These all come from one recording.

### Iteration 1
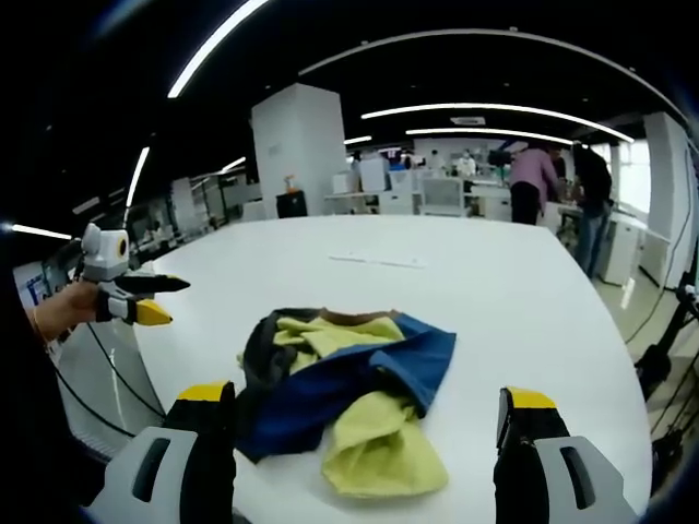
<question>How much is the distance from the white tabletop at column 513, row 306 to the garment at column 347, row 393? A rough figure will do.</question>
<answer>34 cm</answer>
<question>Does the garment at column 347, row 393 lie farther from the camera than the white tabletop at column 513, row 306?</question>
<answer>no</answer>

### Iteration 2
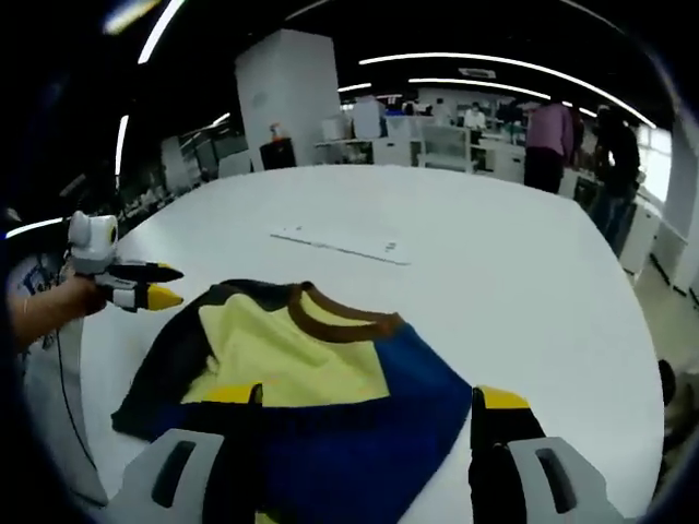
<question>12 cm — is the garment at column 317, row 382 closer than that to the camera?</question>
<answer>no</answer>
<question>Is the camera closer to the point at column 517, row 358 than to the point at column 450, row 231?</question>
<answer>yes</answer>

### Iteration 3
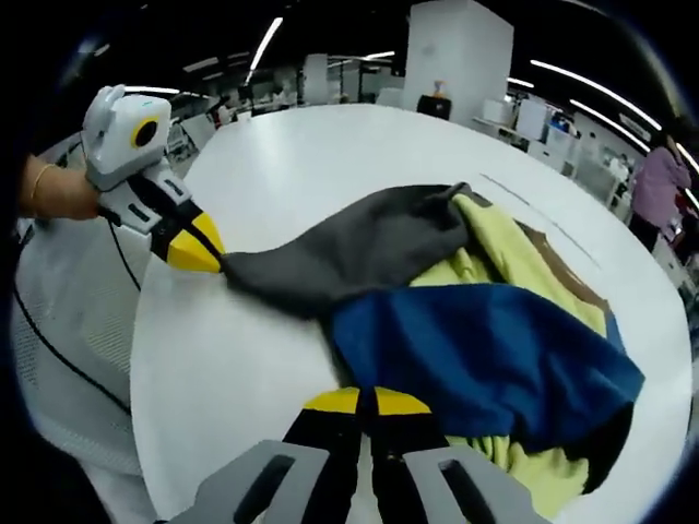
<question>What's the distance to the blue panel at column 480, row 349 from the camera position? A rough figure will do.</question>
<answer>11 cm</answer>
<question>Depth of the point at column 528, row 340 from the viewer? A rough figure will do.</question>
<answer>11 cm</answer>
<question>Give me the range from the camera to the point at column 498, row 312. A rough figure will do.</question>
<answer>11 cm</answer>
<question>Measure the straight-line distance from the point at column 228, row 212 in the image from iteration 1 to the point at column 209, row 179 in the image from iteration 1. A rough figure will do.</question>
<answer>108 cm</answer>
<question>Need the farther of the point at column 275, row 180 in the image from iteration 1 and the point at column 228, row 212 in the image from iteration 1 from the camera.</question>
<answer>the point at column 228, row 212 in the image from iteration 1</answer>

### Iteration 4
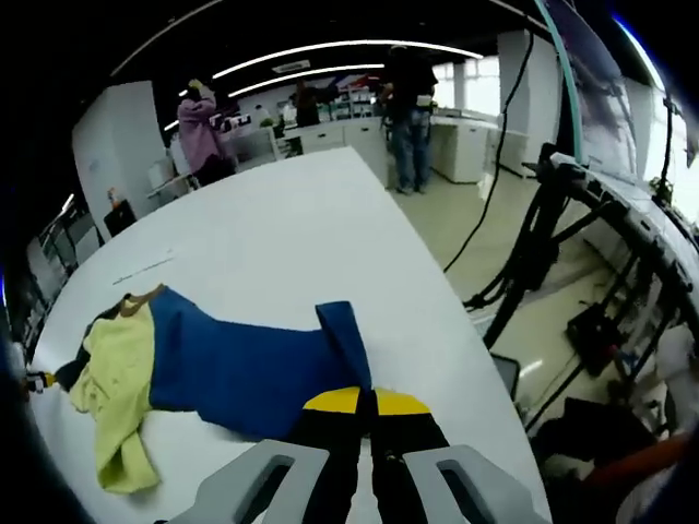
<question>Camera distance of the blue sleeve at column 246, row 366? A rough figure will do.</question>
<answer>17 cm</answer>
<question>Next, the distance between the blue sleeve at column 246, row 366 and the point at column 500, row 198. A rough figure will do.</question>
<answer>272 cm</answer>
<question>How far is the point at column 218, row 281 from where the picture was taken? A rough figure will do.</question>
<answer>29 cm</answer>

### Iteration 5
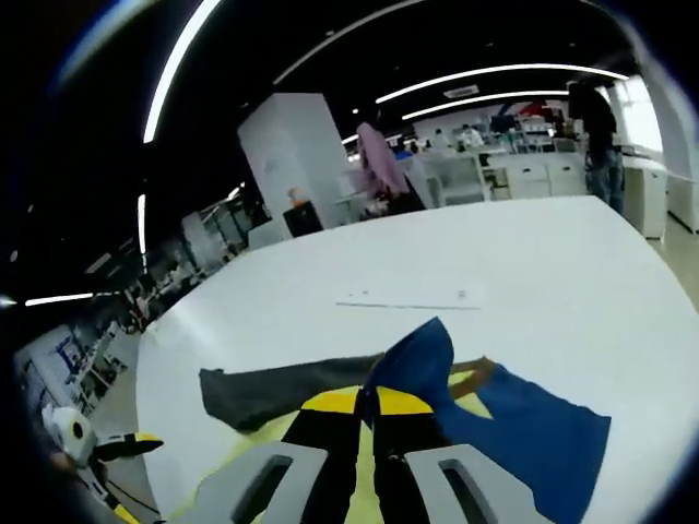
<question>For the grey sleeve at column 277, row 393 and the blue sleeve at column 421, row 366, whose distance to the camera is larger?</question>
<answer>the grey sleeve</answer>
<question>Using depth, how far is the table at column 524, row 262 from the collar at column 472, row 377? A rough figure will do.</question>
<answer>28 cm</answer>
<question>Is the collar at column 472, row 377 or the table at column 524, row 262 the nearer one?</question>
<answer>the collar</answer>
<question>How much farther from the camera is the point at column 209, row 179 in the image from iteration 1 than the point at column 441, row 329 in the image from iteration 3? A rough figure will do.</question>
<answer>432 cm</answer>
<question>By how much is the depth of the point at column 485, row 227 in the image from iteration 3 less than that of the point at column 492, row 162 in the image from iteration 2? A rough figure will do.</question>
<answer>143 cm</answer>
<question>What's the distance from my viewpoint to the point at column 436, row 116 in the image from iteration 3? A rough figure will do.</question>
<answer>204 cm</answer>
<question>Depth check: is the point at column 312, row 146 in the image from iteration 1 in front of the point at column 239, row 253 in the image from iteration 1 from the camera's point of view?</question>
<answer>no</answer>
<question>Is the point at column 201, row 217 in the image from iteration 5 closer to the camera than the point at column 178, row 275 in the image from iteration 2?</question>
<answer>no</answer>
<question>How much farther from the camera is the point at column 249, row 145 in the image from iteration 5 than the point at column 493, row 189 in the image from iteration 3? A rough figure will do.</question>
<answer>235 cm</answer>
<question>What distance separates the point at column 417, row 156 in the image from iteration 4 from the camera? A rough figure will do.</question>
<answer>193 cm</answer>
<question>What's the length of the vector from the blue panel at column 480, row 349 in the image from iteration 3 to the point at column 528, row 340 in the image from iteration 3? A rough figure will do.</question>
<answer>3 cm</answer>
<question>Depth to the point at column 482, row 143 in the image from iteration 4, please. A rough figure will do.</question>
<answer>212 cm</answer>
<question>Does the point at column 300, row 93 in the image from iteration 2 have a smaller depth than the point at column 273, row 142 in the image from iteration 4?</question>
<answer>no</answer>
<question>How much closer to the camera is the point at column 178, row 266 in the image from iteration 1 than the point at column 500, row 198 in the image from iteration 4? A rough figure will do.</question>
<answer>122 cm</answer>
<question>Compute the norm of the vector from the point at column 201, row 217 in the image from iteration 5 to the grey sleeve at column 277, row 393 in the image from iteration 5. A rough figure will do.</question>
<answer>578 cm</answer>
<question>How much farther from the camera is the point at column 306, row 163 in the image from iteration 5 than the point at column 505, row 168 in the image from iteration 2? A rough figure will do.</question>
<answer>99 cm</answer>
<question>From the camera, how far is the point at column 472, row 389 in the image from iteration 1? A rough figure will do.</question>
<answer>23 cm</answer>
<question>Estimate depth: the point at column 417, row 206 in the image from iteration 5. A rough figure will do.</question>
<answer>177 cm</answer>
